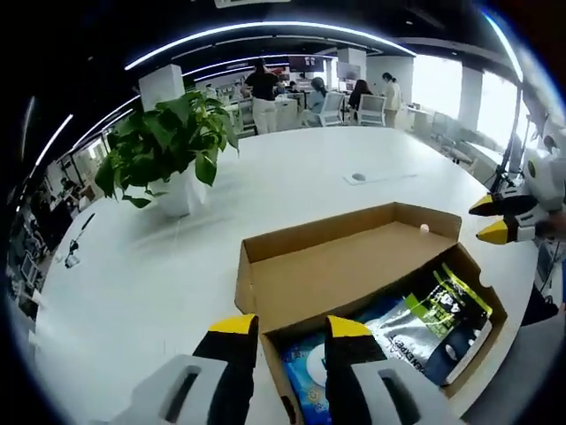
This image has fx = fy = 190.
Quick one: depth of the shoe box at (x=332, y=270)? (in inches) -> 8.9 in
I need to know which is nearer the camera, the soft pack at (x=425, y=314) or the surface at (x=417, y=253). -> the soft pack at (x=425, y=314)
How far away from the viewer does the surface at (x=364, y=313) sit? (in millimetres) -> 192 mm
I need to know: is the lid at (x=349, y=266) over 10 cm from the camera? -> yep
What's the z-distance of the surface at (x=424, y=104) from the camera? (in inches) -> 110.7 in
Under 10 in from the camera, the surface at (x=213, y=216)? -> nope
